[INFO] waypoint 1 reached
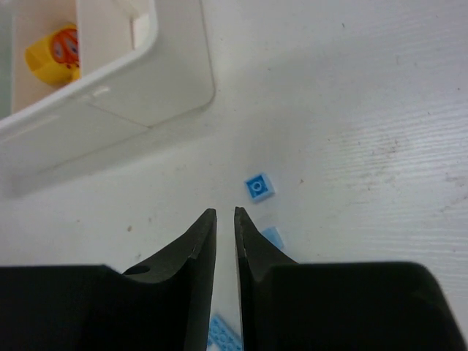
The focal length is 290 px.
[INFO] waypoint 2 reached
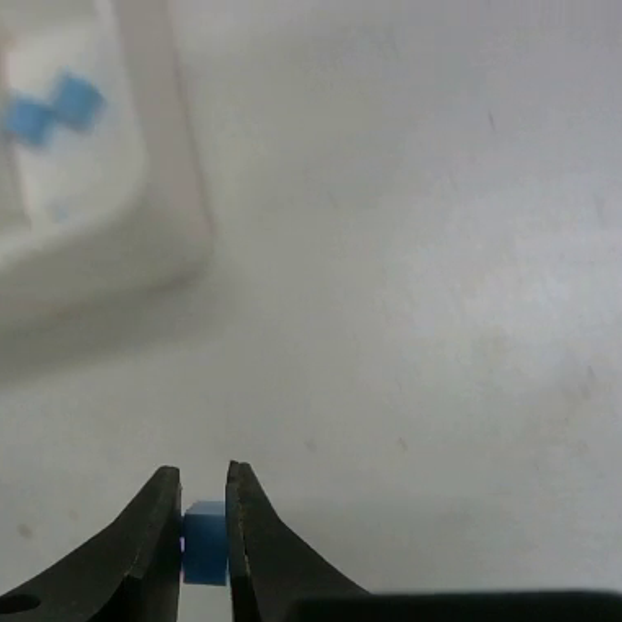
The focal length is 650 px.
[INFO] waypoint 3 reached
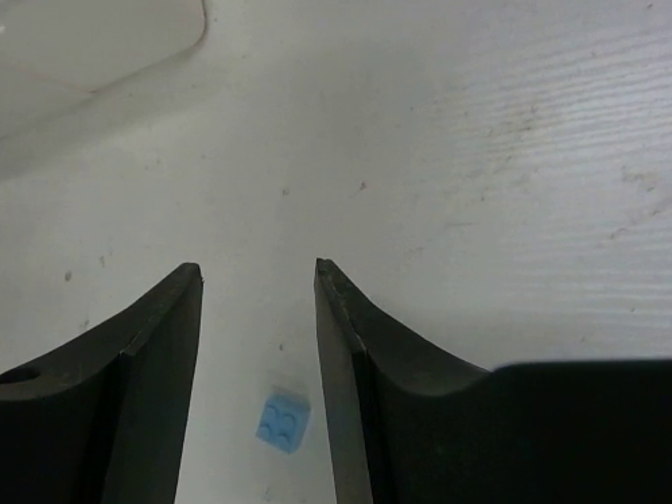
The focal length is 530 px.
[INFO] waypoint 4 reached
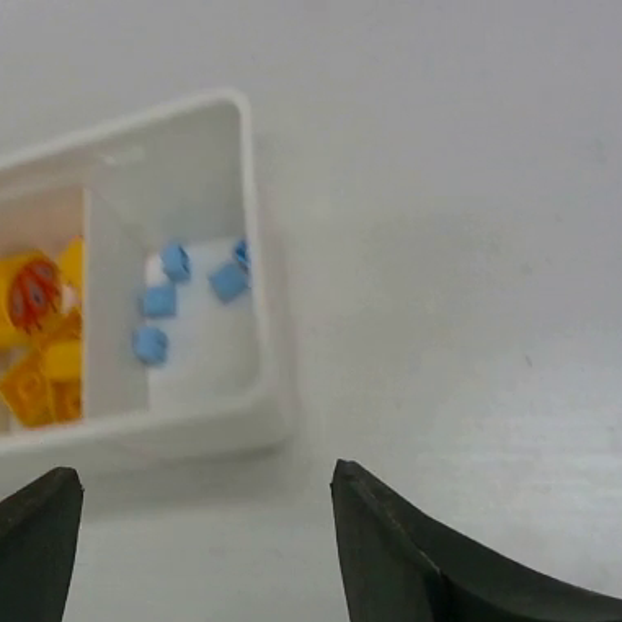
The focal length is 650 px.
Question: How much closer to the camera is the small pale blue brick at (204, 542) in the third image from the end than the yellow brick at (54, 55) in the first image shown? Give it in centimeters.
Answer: 12.6 centimetres.

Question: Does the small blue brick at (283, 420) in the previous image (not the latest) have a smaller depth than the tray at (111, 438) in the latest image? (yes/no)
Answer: Yes.

